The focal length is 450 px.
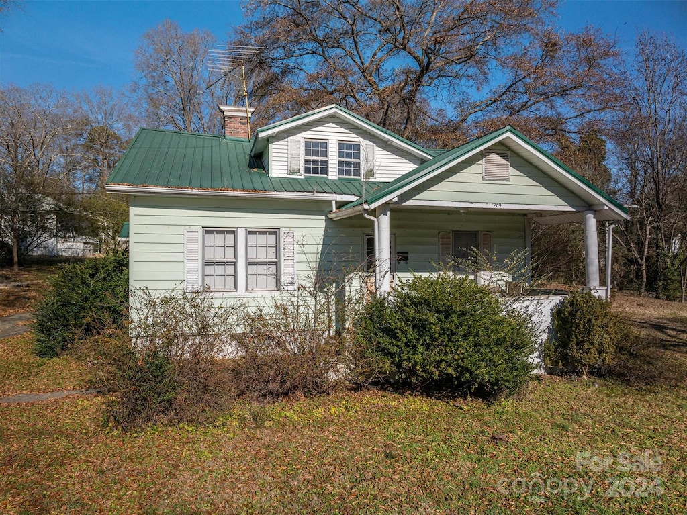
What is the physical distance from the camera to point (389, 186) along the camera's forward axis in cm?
900

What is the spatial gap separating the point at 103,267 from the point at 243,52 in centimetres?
1361

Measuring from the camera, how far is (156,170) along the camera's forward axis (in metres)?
9.89

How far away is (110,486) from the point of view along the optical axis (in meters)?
4.34

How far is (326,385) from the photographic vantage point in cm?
682

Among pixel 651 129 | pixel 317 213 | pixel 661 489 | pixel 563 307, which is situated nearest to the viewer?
pixel 661 489

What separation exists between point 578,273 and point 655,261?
10.9 feet

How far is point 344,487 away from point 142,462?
86.0 inches

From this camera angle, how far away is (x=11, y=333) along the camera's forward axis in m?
12.1

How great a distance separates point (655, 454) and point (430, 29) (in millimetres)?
20594

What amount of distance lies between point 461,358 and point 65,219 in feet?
85.8

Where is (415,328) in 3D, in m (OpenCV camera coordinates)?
(1.12, 1.10, 7.04)

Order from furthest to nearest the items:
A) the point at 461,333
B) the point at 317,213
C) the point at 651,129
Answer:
the point at 651,129
the point at 317,213
the point at 461,333

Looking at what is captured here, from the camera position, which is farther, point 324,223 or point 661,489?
point 324,223

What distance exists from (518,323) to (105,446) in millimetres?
5998

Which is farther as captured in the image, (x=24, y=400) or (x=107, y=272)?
(x=107, y=272)

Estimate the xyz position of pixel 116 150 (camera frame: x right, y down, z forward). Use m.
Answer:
(-17.60, -8.28, 35.05)

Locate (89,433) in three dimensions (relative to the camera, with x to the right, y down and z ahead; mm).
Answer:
(-3109, 2155, 5537)

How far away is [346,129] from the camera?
11735 millimetres

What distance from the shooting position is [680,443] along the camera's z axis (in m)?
5.62

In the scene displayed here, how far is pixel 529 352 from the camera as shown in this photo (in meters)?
7.12

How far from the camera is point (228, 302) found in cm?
966

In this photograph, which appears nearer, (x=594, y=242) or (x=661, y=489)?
(x=661, y=489)
